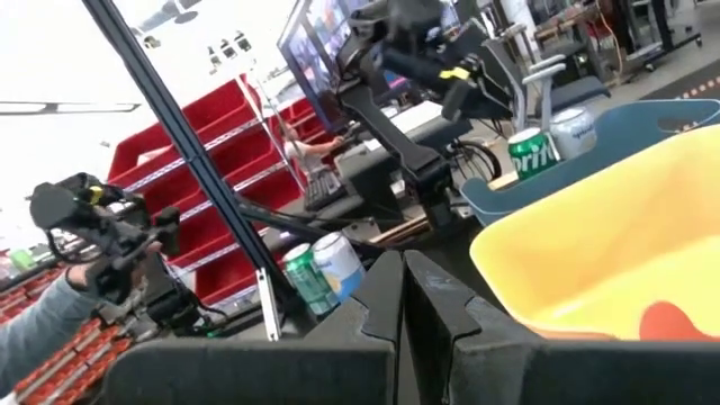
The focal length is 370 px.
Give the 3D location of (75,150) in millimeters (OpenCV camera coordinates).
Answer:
(-2190, -407, 2740)

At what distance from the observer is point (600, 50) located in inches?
156.24

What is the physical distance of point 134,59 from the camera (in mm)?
624

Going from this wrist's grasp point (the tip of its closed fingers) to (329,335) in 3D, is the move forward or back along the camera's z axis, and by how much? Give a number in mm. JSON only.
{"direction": "back", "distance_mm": 50}

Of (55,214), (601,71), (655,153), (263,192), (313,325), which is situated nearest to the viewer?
(655,153)

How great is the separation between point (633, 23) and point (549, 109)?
8.397 ft

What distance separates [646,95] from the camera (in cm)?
305.4

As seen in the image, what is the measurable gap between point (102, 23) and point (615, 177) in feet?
2.558

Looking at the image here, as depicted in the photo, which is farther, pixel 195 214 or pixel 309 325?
pixel 195 214

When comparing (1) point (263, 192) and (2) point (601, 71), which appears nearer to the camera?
(1) point (263, 192)

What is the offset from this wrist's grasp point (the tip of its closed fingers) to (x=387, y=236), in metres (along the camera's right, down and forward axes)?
(0.038, 0.053, 0.699)

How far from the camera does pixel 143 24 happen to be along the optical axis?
3.040 meters

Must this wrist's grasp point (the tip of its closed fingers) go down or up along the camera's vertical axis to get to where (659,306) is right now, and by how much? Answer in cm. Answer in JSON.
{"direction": "down", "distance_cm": 4.0}

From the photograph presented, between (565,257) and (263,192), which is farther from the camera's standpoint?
(263,192)

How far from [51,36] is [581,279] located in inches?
142.53

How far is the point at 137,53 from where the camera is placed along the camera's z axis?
62.9 cm

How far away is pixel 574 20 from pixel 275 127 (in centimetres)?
368.7

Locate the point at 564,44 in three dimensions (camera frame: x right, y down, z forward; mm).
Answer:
(2315, -1862, 4242)

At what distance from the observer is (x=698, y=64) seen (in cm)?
308.0

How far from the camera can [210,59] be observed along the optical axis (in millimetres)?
3278

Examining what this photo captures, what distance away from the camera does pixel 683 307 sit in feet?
1.052

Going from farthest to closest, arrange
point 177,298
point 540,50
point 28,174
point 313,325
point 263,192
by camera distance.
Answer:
point 540,50 → point 28,174 → point 263,192 → point 177,298 → point 313,325

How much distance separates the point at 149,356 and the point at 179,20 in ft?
12.430

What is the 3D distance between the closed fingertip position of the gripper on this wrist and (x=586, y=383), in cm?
7.4

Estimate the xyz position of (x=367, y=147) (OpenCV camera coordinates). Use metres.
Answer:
(0.006, -0.185, 1.217)

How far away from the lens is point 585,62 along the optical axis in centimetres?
391.1

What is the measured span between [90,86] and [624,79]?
4.828 meters
